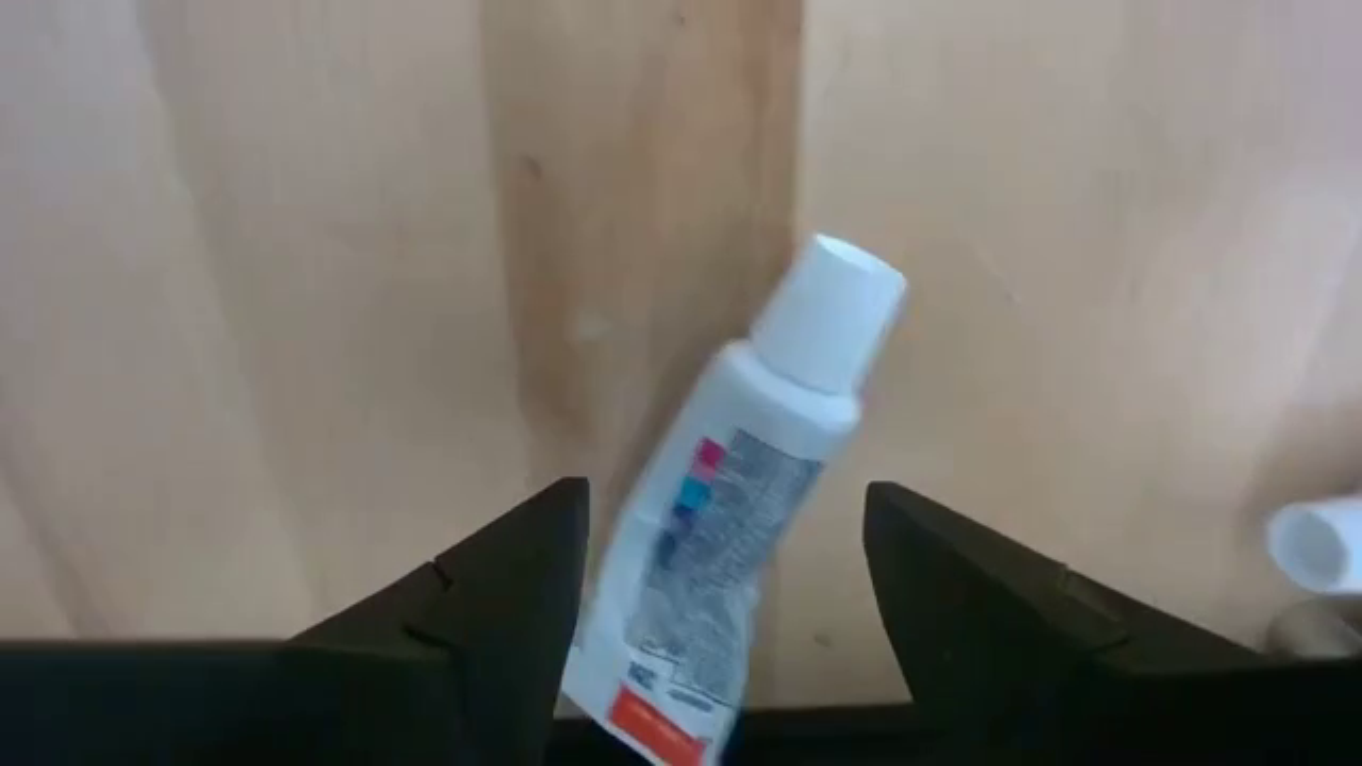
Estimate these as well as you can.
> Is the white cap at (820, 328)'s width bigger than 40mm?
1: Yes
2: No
2: No
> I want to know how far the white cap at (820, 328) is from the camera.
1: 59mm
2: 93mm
2: 93mm
